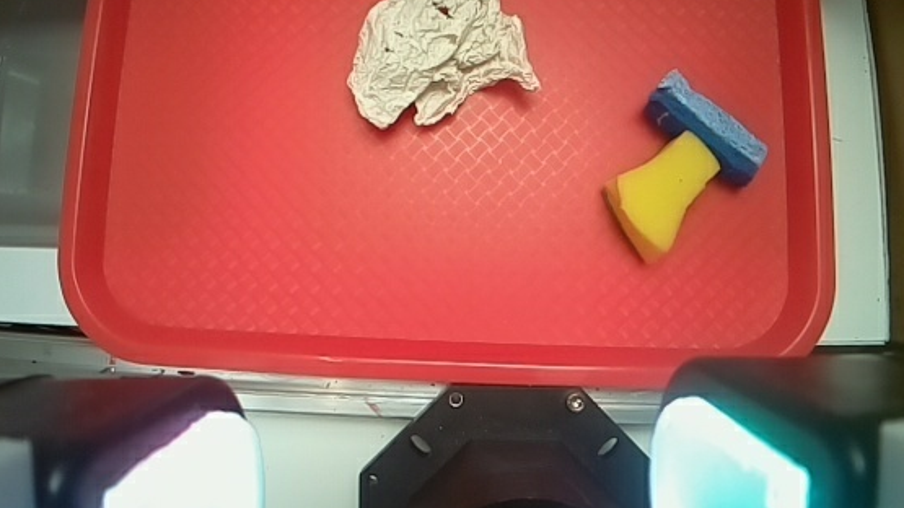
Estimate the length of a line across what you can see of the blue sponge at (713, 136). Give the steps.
Real span ≈ 6.4 cm
Opposite edges: (656, 89), (756, 172)
Span in pixels = √((756 − 656)² + (172 − 89)²) = 130 px
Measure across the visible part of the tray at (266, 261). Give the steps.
Real span ≈ 40.1 cm
Opposite edges: (77, 101), (826, 120)
Span in pixels = √((826 − 77)² + (120 − 101)²) = 749 px
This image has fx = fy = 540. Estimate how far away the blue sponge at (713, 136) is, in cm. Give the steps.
Distance from the camera = focal length × real span / span in pixels = 540 × 6.4 / 130 = 26.6 cm
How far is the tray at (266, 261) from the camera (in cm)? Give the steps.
Distance from the camera = focal length × real span / span in pixels = 540 × 40.1 / 749 = 28.9 cm
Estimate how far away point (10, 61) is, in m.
0.302
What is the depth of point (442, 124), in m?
0.290
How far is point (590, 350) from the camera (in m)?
0.273
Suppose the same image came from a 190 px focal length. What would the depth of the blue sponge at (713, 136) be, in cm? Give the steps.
Distance from the camera = focal length × real span / span in pixels = 190 × 6.4 / 130 = 9.4 cm
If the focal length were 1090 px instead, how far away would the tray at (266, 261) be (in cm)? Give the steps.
Distance from the camera = focal length × real span / span in pixels = 1090 × 40.1 / 749 = 58.4 cm
